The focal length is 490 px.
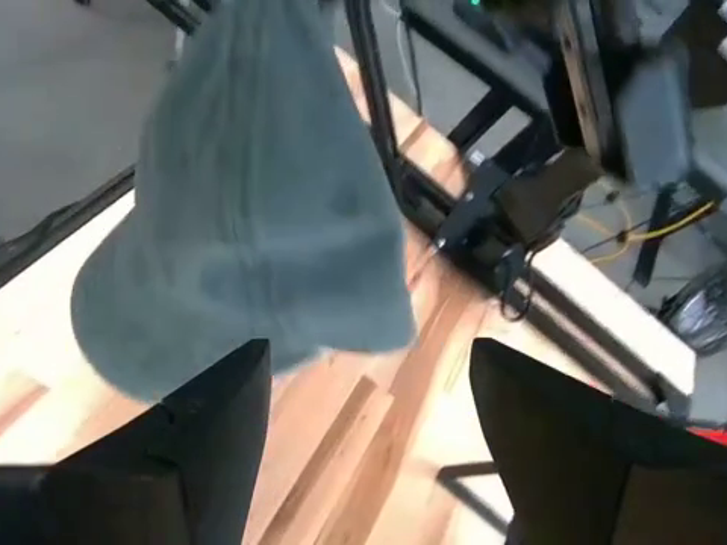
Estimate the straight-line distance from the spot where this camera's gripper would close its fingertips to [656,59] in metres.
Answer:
0.105

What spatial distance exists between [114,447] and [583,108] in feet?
0.505

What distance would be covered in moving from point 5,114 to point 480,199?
1.364 metres

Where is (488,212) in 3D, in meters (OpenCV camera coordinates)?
(0.165, -0.080, 0.666)

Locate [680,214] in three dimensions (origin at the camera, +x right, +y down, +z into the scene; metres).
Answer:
(1.590, -0.294, 2.558)

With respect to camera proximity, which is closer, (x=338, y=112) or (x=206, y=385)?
(x=206, y=385)

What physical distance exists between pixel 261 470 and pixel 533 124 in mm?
744

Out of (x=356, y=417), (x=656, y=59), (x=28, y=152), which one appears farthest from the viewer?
(x=28, y=152)

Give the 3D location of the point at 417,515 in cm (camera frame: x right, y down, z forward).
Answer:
(5.3, 24.5, 49.7)

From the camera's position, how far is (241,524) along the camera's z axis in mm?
81

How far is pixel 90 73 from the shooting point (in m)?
1.495

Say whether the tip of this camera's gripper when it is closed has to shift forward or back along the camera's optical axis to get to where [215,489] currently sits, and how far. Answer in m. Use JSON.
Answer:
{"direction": "back", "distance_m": 0.042}

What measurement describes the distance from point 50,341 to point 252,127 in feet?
1.231

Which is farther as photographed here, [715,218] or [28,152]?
[715,218]

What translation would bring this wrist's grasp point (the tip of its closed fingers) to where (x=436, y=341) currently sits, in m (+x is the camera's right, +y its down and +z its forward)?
(0.085, 0.065, 0.495)

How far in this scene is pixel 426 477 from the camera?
520 mm

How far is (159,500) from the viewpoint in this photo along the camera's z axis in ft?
0.166

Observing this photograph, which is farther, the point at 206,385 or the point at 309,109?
the point at 309,109

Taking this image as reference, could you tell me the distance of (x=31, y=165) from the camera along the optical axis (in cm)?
127.7

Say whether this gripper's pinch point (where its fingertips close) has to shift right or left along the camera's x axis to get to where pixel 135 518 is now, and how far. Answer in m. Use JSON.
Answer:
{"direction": "left", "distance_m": 0.025}

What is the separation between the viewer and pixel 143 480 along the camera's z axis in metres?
0.047

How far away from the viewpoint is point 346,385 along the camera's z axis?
52.3 cm

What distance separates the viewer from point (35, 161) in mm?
1286

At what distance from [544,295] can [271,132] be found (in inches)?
25.39

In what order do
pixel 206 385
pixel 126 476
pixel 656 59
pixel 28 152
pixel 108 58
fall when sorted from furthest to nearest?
pixel 108 58
pixel 28 152
pixel 656 59
pixel 206 385
pixel 126 476

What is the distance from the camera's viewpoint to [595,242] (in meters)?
2.334

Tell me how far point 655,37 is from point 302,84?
3.77 inches
